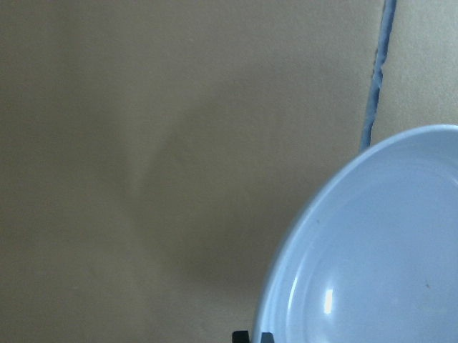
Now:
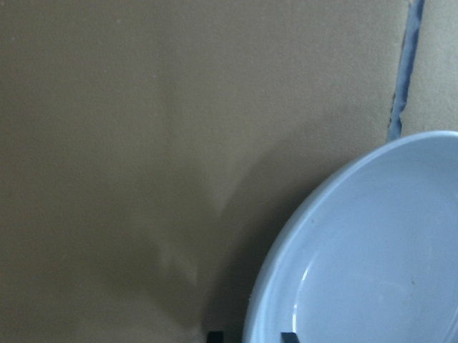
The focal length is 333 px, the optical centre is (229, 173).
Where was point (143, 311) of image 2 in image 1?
[184, 225]
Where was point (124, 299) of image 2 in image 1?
[170, 216]
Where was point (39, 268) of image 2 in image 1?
[108, 191]
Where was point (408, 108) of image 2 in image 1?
[388, 62]
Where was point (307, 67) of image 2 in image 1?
[306, 29]
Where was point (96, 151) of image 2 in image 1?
[147, 101]
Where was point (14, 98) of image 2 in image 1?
[87, 59]
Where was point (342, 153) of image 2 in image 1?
[334, 101]
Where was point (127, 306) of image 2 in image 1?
[172, 221]
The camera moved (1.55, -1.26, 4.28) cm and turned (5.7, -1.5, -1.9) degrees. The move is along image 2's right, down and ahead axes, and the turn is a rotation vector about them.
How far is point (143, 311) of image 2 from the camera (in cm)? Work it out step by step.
Match in image 1: (184, 225)
Lens distortion: small
Without the rotation = (184, 225) rotated by (-5.7, 1.5, 1.9) degrees = (190, 258)
Disparity in y = 258 − 311 = -53 px
Pixels from centre = 258 − 173 = 85 px
Depth = (focal length × move down − pixels from centre × move ahead) / disparity = (333 × (-1.26) − 85 × 4.28) / (-53) = (-419.58 − 363.8) / (-53) = -783.38 / (-53) = 14.8 cm
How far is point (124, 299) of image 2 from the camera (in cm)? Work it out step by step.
Match in image 1: (170, 216)
Lens distortion: small
Without the rotation = (170, 216) rotated by (-5.7, 1.5, 1.9) degrees = (176, 248)
Disparity in x = 176 − 124 = 52 px
Pixels from centre = 176 − 229 = -53 px
Depth = (focal length × move right − pixels from centre × move ahead) / disparity = (333 × 1.55 − (-53) × 4.28) / 52 = (516.15 − (-226.84)) / 52 = 742.99 / 52 = 14.3 cm
